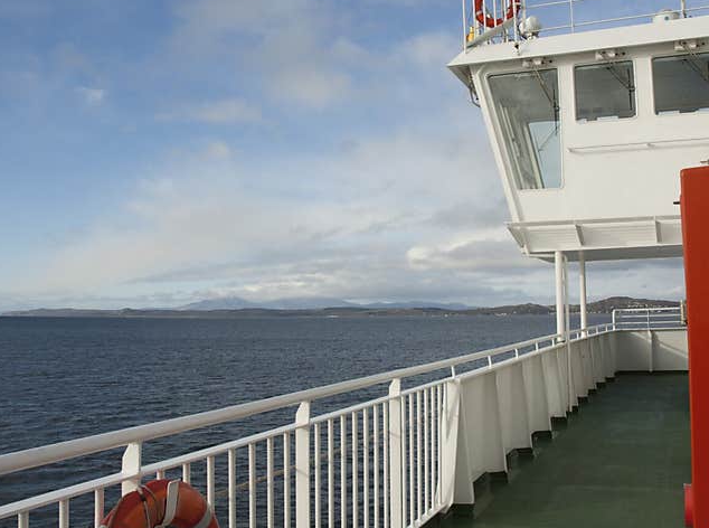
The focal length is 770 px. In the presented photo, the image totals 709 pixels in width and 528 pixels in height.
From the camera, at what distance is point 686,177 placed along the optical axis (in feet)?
8.40

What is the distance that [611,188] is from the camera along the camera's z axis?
35.7 ft

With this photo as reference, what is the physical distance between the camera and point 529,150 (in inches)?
460

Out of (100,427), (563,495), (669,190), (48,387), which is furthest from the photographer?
(48,387)

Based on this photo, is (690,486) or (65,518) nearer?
(65,518)

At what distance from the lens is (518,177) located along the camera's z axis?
1147 centimetres

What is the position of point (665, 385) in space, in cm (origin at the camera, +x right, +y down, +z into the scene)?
(511, 199, 1251)

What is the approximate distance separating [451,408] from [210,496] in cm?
286

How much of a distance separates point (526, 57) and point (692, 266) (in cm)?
909

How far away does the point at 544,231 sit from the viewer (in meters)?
11.3

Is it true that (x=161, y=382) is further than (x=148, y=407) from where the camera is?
Yes

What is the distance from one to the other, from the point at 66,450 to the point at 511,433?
555 cm

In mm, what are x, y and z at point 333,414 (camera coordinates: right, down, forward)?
(-103, 757, 3893)

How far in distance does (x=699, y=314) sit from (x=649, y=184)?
8.82 m

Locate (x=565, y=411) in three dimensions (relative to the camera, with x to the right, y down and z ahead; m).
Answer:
(2.57, 1.79, 9.34)

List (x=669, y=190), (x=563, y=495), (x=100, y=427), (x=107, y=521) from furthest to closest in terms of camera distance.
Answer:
(x=100, y=427)
(x=669, y=190)
(x=563, y=495)
(x=107, y=521)

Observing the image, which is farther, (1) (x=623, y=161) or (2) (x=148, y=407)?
(2) (x=148, y=407)

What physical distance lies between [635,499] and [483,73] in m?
7.19

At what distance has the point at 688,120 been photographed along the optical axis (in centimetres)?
1063

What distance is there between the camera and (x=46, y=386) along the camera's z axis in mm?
40205

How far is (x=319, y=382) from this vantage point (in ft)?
133

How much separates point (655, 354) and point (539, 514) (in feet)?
32.6

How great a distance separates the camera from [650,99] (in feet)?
35.0
